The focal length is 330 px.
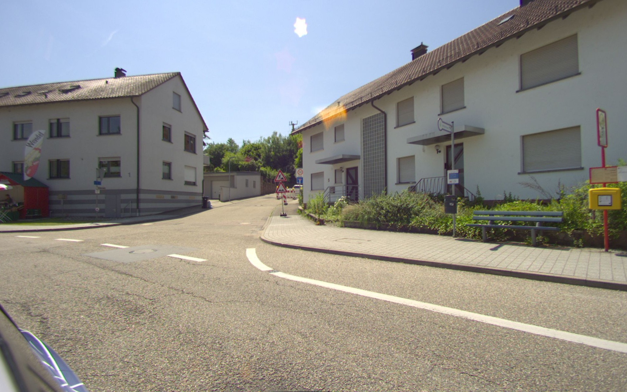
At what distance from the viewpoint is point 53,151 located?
22506mm

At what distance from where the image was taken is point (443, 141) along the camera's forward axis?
13.9 meters

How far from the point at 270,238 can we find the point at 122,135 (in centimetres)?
1625

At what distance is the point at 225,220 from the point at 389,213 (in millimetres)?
11530

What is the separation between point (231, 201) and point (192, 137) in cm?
950

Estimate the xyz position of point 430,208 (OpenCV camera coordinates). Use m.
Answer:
(4.57, 0.48, 12.17)

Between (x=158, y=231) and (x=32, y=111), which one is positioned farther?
(x=32, y=111)

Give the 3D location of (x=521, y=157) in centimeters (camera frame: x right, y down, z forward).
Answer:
(731, -124, 1117)

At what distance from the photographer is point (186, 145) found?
29.7 meters

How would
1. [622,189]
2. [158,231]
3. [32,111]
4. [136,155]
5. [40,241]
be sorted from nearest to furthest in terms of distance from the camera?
1. [622,189]
2. [40,241]
3. [158,231]
4. [136,155]
5. [32,111]

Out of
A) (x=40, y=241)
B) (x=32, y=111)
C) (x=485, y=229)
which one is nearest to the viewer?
(x=485, y=229)

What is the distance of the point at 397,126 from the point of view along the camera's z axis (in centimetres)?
1646

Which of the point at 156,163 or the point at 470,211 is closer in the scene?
the point at 470,211

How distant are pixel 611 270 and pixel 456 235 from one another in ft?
13.0

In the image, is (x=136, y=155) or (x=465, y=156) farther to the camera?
(x=136, y=155)

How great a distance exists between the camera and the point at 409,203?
11.3 meters

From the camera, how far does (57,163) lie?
22.7 metres

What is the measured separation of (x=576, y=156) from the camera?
993 centimetres

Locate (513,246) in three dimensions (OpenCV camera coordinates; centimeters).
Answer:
(499, 121, 792)

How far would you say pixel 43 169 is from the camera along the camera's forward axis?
74.3 feet

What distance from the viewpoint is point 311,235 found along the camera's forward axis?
1134 cm

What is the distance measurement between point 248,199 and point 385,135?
25.7 metres

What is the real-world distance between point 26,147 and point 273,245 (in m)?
20.6
